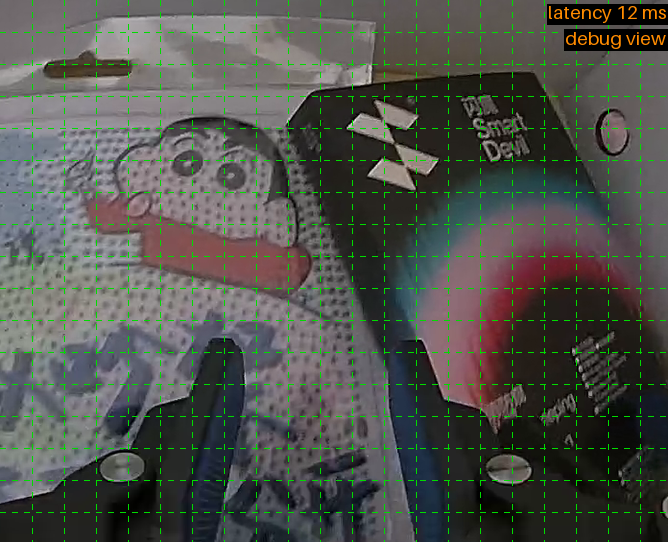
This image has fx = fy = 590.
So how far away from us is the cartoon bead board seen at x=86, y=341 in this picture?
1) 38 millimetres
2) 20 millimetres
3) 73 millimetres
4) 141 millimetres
4
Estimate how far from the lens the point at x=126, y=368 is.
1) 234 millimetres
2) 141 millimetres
2
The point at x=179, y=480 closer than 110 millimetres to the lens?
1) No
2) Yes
2
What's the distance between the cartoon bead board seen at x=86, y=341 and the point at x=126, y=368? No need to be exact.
13 millimetres
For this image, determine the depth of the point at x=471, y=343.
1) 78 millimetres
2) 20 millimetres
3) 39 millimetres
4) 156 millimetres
4
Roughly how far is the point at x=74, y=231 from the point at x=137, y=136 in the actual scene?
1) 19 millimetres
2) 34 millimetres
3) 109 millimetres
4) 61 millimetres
2
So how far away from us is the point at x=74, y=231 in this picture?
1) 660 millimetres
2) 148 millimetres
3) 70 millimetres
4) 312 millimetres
2
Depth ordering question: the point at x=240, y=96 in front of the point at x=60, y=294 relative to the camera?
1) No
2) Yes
1
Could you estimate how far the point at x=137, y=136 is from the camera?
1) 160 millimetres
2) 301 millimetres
1
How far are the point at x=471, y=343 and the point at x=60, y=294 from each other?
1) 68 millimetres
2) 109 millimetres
2
